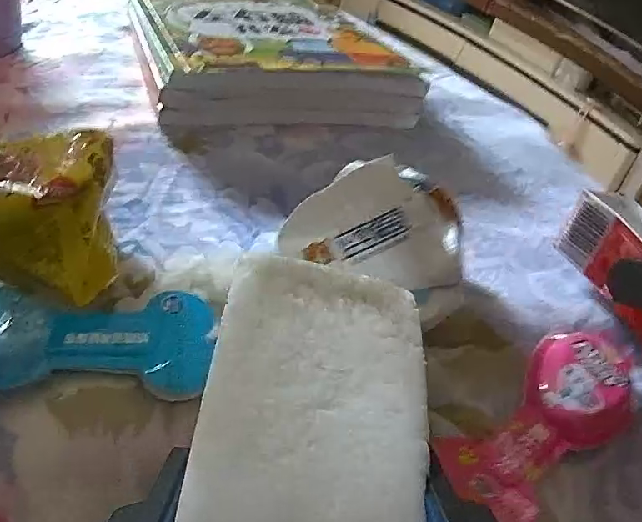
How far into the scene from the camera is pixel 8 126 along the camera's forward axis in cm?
23.5

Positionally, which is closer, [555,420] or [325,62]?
[555,420]

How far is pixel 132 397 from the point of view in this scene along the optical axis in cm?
13.9

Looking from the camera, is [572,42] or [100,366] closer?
[100,366]

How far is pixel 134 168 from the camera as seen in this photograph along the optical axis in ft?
0.74

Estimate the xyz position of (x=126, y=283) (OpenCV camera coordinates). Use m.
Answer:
(-0.065, 0.007, 0.168)

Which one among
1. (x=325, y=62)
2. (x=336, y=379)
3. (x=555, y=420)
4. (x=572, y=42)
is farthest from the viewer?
(x=572, y=42)

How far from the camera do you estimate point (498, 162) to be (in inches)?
11.96

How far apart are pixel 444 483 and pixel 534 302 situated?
0.13 meters

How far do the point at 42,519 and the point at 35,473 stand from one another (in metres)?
0.01

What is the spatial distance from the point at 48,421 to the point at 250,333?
0.219 ft

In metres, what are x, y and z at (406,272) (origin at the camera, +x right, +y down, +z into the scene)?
(0.025, 0.003, 0.156)

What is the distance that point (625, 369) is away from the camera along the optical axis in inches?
6.82

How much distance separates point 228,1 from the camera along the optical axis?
35.7 centimetres

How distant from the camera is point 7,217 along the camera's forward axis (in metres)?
0.13

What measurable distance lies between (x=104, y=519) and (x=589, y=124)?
4.250 feet

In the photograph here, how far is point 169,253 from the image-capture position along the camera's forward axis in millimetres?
186

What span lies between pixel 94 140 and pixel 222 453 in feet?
0.39

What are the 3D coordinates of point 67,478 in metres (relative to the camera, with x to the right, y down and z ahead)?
(-0.066, 0.055, 0.117)

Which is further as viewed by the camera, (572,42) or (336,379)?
(572,42)

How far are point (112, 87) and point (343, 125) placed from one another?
0.446 ft

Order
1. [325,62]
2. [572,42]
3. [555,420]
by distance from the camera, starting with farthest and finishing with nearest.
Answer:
1. [572,42]
2. [325,62]
3. [555,420]

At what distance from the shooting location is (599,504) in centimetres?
14.5
